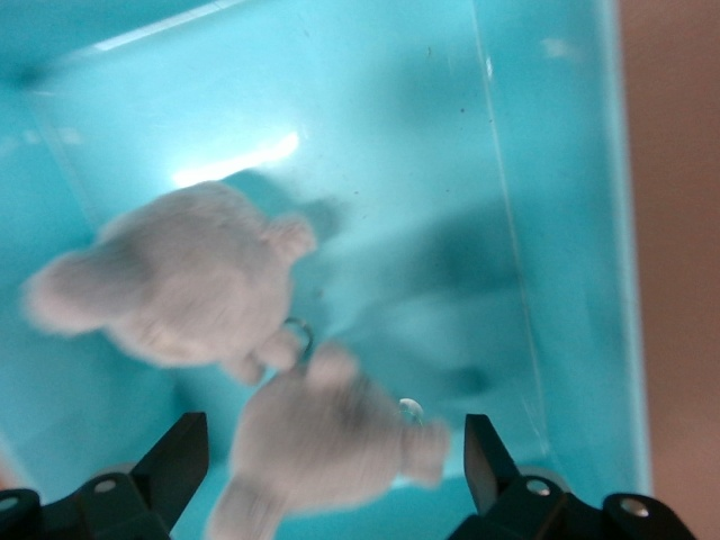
| the blue container at pixel (450,169) alignment move from the tool axis | right 2.2 inches, then up 4.4 inches |
| lens-to-blue container at pixel (450,169) distance | 8.8 inches |
